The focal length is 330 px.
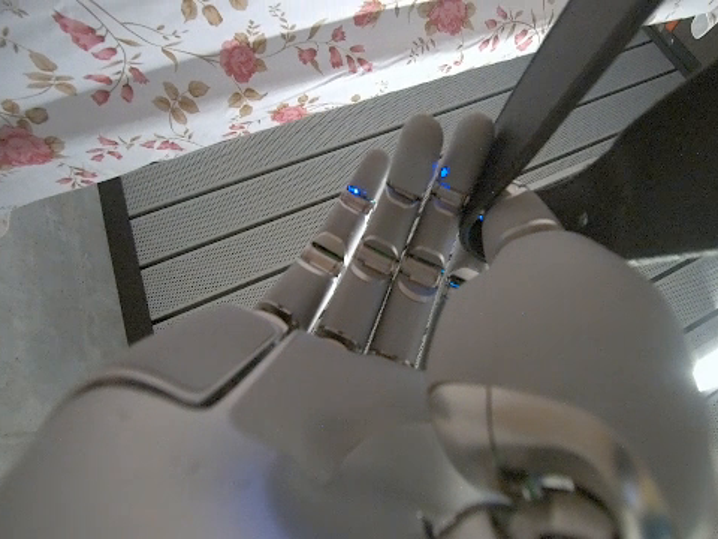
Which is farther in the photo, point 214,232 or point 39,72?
point 214,232

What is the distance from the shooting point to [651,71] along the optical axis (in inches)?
56.57

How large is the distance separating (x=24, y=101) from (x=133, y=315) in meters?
0.92

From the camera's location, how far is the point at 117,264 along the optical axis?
1297mm

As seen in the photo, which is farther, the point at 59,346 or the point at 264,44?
the point at 59,346

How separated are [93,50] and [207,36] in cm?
11.6

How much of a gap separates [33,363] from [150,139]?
656 mm

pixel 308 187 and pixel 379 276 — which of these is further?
pixel 308 187

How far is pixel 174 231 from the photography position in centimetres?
133.7

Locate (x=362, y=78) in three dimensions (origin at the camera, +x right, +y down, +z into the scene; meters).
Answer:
(0.009, -0.270, 0.523)

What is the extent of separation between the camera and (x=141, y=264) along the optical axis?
1294mm

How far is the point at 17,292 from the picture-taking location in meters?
0.89

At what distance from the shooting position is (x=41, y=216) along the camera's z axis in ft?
3.52

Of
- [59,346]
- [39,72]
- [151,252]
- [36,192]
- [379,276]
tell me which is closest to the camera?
[379,276]

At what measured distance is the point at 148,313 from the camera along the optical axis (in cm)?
123.0

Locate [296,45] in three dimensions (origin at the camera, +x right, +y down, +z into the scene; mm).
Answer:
(-82, -286, 488)

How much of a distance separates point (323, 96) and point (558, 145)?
122.0cm

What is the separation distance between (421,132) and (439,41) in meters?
0.50

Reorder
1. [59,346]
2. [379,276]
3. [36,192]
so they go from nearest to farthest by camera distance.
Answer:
[379,276]
[36,192]
[59,346]

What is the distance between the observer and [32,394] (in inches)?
32.09

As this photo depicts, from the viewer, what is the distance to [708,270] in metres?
1.13

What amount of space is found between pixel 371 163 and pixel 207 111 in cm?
45.5

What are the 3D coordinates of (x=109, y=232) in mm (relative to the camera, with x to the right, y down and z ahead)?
(-888, -119, 1345)
